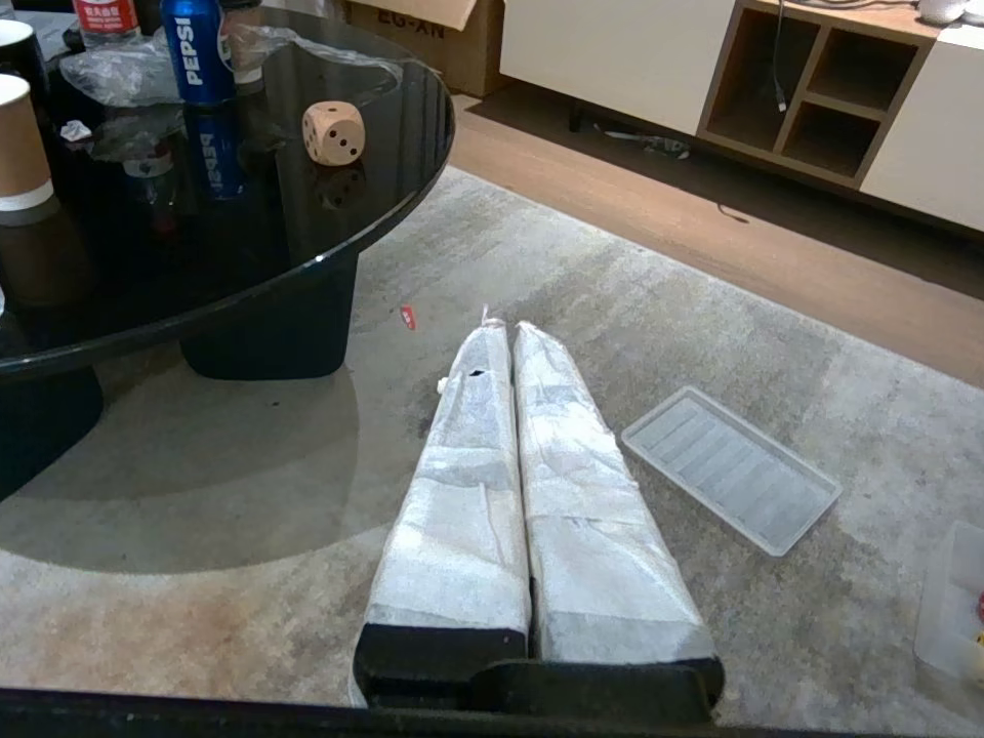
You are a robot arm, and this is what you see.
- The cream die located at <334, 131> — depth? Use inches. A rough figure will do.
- approximately 25 in
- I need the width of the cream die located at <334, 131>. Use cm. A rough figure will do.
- approximately 6 cm
